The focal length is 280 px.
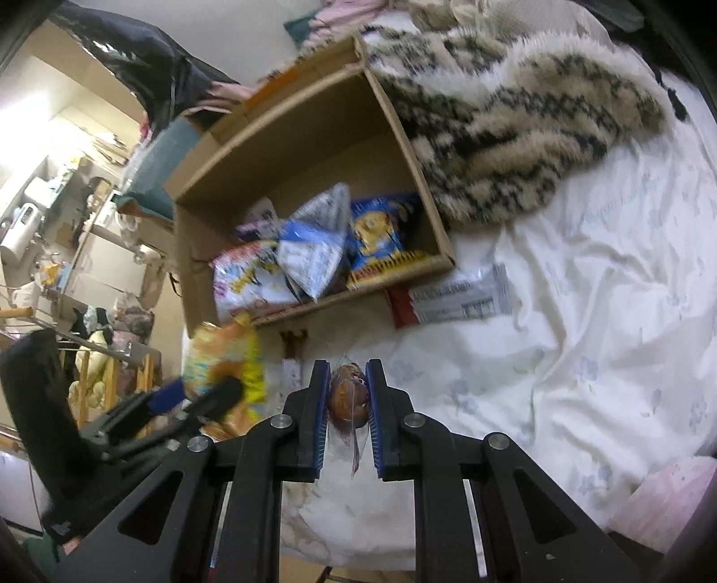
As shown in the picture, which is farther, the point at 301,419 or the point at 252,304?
the point at 252,304

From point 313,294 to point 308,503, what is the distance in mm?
207

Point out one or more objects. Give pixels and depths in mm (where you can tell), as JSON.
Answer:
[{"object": "furry striped blanket", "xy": [516, 121], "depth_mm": 167}, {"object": "small brown wrapped snack", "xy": [347, 397]}, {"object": "white bedspread", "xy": [583, 292], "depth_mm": 157}, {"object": "box", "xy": [309, 148], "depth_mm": 282}]

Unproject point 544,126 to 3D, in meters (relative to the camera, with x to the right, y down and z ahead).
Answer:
(0.179, -0.157, 0.166)

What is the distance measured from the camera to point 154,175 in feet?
1.72

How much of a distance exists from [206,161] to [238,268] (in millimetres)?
223

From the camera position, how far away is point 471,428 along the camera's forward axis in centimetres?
18.2

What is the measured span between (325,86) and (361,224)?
13.6cm

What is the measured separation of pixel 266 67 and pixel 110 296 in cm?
223.9

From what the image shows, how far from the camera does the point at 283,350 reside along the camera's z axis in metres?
0.31

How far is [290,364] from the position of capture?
298 mm

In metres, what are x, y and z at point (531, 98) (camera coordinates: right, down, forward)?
(0.169, -0.183, 0.160)

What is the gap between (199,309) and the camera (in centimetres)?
30.0

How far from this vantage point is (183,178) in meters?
0.32

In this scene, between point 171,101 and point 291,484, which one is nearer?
point 291,484

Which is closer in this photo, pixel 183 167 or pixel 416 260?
pixel 416 260

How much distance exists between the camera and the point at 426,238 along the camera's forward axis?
253 mm

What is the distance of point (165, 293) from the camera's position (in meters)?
1.81
